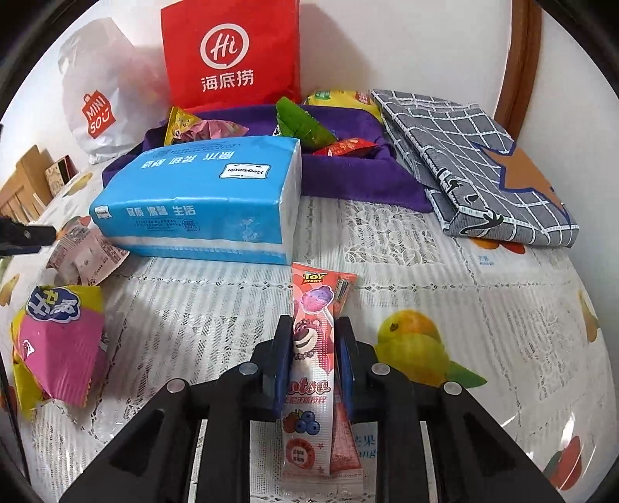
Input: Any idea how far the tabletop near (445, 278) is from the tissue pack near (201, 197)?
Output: The 3D distance between the tabletop near (445, 278) and the tissue pack near (201, 197) comes to 16.3 centimetres.
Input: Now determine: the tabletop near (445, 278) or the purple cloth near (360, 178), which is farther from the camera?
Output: As for the tabletop near (445, 278) and the purple cloth near (360, 178), the farther away is the purple cloth.
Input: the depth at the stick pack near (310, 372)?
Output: The camera is separated from the stick pack near (310, 372) by 8.8 centimetres.
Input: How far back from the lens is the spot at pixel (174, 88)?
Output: The range from the camera to the spot at pixel (174, 88) is 27.7 centimetres.
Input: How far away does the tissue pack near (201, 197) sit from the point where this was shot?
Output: The z-distance from the camera to the tissue pack near (201, 197) is 11.2 centimetres.
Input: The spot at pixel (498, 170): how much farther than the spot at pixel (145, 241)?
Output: The distance from the camera to the spot at pixel (498, 170) exceeds that to the spot at pixel (145, 241) by 10.4 centimetres.
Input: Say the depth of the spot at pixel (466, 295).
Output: Measured from the camera, the spot at pixel (466, 295) is 14.1 centimetres away.
